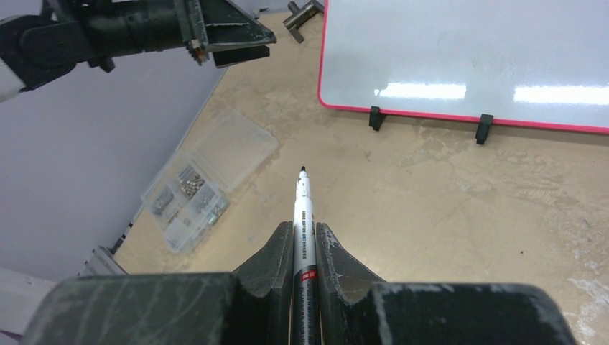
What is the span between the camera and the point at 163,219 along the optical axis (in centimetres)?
63.5

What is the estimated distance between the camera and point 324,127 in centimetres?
54.3

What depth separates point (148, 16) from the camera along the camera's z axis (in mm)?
326

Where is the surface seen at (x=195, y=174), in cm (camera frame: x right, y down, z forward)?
(-24.1, -0.5, 65.5)

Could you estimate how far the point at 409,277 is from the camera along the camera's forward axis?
37.3cm

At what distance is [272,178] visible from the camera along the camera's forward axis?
0.55 metres

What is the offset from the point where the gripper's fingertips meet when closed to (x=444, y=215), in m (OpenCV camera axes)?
(0.168, 0.022, 0.237)

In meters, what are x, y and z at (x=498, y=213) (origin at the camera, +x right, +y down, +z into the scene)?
(0.217, 0.043, 0.357)

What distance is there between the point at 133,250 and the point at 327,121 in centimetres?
49.3

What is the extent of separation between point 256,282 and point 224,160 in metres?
0.56

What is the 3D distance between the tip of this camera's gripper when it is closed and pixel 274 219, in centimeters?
36.6

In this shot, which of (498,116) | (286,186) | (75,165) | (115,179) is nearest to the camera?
(498,116)

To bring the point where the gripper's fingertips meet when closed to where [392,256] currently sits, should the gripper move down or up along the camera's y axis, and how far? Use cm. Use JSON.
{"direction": "down", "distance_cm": 7.5}

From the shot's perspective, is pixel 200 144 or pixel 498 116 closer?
pixel 498 116

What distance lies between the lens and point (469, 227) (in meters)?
0.37

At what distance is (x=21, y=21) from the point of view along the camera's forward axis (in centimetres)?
29.2

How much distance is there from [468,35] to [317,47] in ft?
1.11

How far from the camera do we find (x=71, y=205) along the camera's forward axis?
0.65m

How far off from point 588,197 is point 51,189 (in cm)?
86.5

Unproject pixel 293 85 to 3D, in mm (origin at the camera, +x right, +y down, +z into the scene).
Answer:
(-35, -187, 636)

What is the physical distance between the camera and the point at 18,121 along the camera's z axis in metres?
0.56

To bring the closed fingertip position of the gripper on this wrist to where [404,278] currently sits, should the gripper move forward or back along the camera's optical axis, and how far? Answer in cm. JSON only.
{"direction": "forward", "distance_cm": 22.8}

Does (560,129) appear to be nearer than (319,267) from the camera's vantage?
No

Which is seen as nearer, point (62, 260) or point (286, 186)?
point (286, 186)

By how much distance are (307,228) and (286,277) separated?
4.9 cm

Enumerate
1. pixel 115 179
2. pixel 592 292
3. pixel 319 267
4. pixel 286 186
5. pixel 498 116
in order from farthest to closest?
pixel 115 179 → pixel 286 186 → pixel 498 116 → pixel 592 292 → pixel 319 267

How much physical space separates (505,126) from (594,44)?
115 millimetres
